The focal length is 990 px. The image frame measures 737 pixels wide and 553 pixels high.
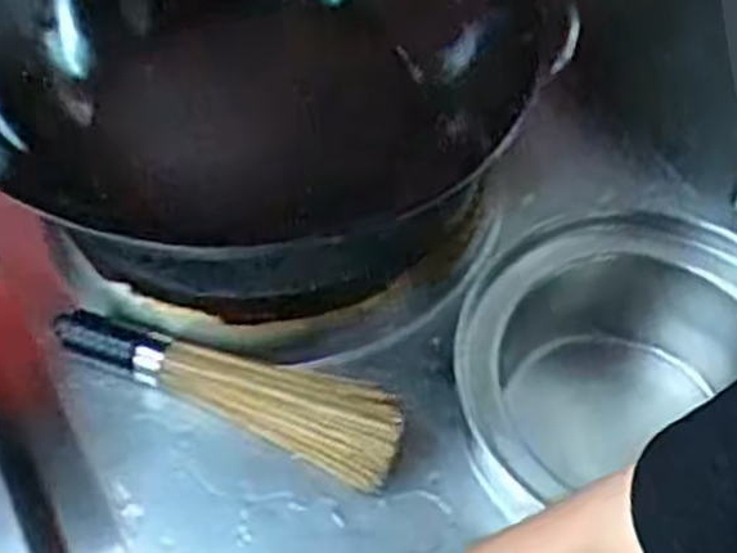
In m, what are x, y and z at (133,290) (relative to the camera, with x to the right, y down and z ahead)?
(-0.202, 0.012, 0.847)

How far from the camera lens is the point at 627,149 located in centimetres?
93.6

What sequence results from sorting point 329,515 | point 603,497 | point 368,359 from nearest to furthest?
point 603,497 → point 329,515 → point 368,359

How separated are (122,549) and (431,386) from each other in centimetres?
27.8

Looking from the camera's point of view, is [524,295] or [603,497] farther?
[524,295]

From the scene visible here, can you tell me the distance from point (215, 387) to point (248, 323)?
0.060 metres

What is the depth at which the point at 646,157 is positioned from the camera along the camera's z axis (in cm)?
95.6

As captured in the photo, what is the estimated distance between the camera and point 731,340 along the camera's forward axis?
0.804 meters

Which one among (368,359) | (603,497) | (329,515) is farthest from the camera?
(368,359)

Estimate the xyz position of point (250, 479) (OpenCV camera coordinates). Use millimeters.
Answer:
(-95, 162, 791)

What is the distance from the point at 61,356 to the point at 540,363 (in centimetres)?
43.8

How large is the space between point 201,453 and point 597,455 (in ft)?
1.188

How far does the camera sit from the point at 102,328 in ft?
2.773

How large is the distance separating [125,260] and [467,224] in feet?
0.956

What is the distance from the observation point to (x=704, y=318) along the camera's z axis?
2.638 ft

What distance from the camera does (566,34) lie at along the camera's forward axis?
0.745m

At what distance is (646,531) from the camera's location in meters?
0.425

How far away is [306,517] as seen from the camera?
2.570 ft

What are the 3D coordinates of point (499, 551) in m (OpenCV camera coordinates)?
(0.064, 0.135, 0.485)

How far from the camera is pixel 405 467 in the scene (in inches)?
31.34

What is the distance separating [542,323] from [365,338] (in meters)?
0.168

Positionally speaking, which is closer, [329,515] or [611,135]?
[329,515]
